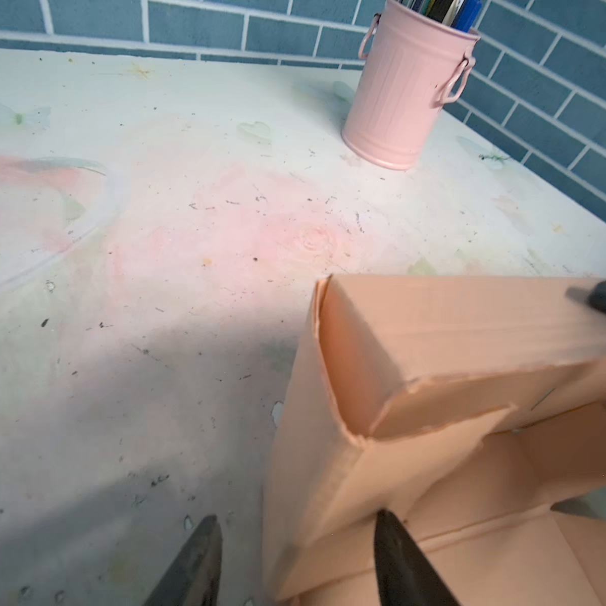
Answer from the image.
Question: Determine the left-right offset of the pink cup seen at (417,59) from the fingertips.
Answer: Close to 4.6 in right.

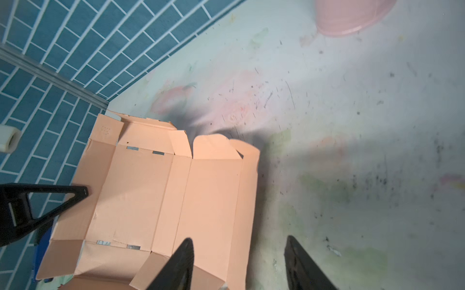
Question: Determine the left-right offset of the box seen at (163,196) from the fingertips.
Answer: Close to 4.7 in left.

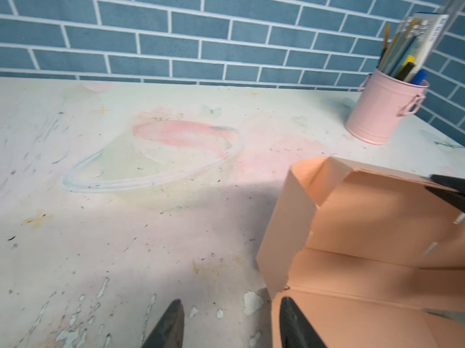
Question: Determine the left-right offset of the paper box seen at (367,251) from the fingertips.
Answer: Close to 5.6 in right.

